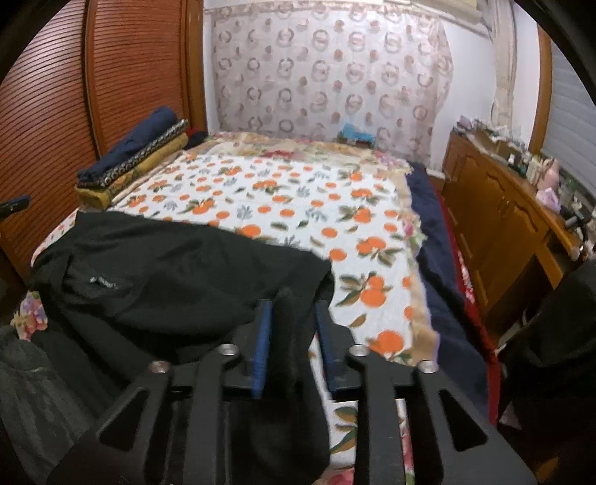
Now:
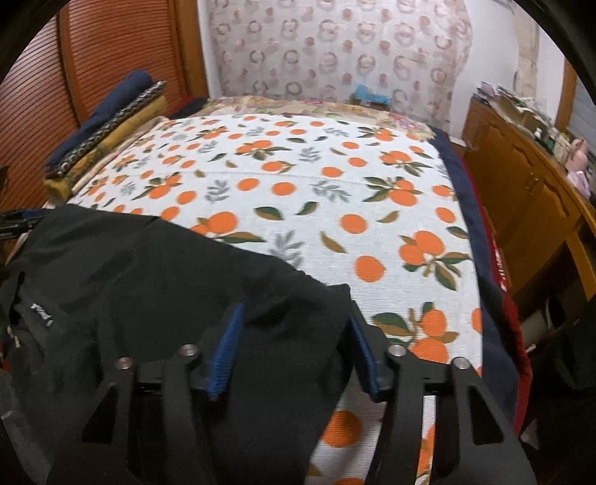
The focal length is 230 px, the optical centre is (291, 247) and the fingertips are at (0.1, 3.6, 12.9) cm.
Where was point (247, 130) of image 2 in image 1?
[258, 171]
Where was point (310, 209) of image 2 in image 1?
[304, 224]
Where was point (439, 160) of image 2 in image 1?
[394, 193]
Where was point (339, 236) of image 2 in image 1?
[321, 239]
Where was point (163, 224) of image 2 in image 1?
[214, 228]
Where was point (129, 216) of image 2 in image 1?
[182, 224]
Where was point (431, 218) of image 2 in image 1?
[380, 229]
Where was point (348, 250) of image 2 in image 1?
[326, 245]
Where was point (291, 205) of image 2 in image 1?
[292, 222]
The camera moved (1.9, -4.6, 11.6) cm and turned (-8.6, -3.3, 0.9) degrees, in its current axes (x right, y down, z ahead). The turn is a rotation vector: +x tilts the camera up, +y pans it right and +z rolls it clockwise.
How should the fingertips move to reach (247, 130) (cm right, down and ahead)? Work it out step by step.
Match in image 1: (258, 171)
Lens distortion: too large to triangulate
Depth by eye ~ 29.3 cm
Right of the camera ~ -6.3 cm
Down from the camera ~ -16.7 cm
From the fingertips = (right, down, depth) - fingertips = (-6.3, -16.7, 29.3) - (0.1, 3.6, 12.9) = (-6.4, -20.3, 16.4) cm
Between the fingers? no
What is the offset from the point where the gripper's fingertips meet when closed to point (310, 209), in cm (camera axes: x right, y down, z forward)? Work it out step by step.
Match in image 1: (304, 224)
Lens distortion: small
Corrected for the turn = (304, 224) rotated by (8.6, 3.3, -0.9) degrees = (317, 188)
Disparity in y = 188 - 209 = -21 px
Pixels from centre = 188 - 247 = -59 px
Depth = (focal length * move down - pixels from centre * move ahead) / disparity = (230 * (-4.6) - (-59) * 11.6) / (-21) = (-1058 - (-684.4)) / (-21) = -373.6 / (-21) = 17.8 cm
Right of the camera = (x - centre x) * depth / focal length = (310 - 291) * 17.8 / 230 = 1.5 cm
Down from the camera = (y - centre y) * depth / focal length = (209 - 247) * 17.8 / 230 = -2.9 cm
From the fingertips = (right, down, depth) - fingertips = (1.5, -2.9, 17.8) - (0.1, 3.6, 12.9) = (1.4, -6.5, 4.9) cm
Between the fingers? no
